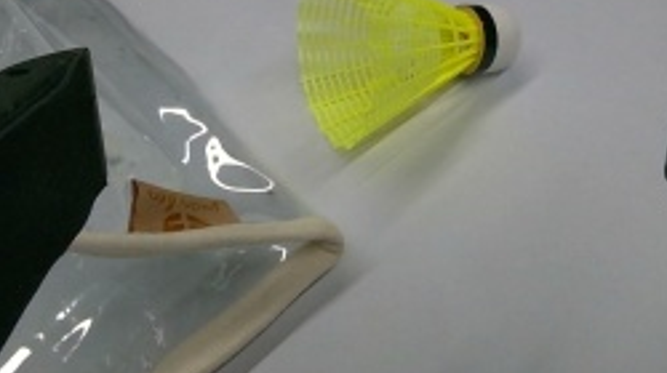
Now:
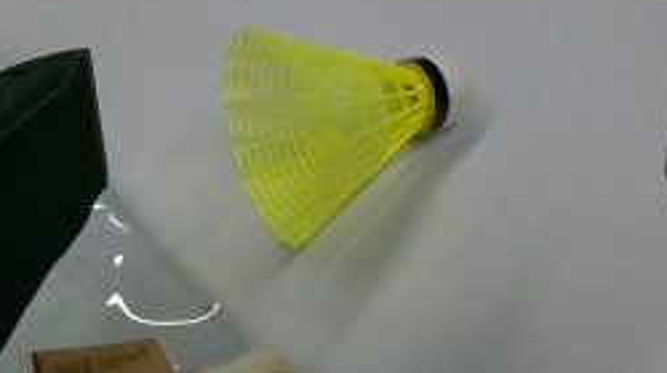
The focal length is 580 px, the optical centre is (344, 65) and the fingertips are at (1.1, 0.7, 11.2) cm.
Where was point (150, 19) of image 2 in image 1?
out of view
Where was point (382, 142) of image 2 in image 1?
[434, 69]
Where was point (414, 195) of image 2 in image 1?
[459, 125]
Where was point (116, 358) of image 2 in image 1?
[193, 204]
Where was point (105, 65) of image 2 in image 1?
[196, 9]
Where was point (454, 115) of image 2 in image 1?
[501, 60]
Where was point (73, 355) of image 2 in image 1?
[162, 191]
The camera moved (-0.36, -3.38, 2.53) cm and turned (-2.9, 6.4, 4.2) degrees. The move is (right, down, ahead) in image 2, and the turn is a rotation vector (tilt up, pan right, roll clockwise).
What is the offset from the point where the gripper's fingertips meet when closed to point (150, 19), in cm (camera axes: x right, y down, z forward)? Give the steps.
Same point in image 1: out of view, so can't triangulate
Depth ≈ 25.5 cm
Right of the camera = (x − centre x) × depth ÷ focal length = (150 − 344) × 25.5 ÷ 580 = -8.5 cm
Down from the camera = (y − centre y) × depth ÷ focal length = (19 − 65) × 25.5 ÷ 580 = -2.0 cm
Offset = (right, down, depth) − fingertips = (-8.5, -2.0, 25.5) − (1.1, 0.7, 11.2) = (-9.6, -2.7, 14.3) cm
Between the fingers? no
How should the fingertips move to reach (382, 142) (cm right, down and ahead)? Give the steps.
Same point in image 1: (434, 69)
Lens distortion: small
Corrected for the turn = (434, 69) rotated by (2.9, -6.4, -4.2) degrees = (368, 36)
Disparity in y = 36 − 142 = -106 px
Pixels from centre = 36 − 65 = -29 px
Depth = (focal length × move down − pixels from centre × move ahead) ÷ disparity = (580 × (-3.38) − (-29) × 2.53) ÷ (-106) = (-1960.4 − (-73.37)) ÷ (-106) = -1887.03 ÷ (-106) = 17.8 cm
Right of the camera = (x − centre x) × depth ÷ focal length = (382 − 344) × 17.8 ÷ 580 = 1.2 cm
Down from the camera = (y − centre y) × depth ÷ focal length = (142 − 65) × 17.8 ÷ 580 = 2.4 cm
Offset = (right, down, depth) − fingertips = (1.2, 2.4, 17.8) − (1.1, 0.7, 11.2) = (0.1, 1.7, 6.6) cm
Between the fingers? no
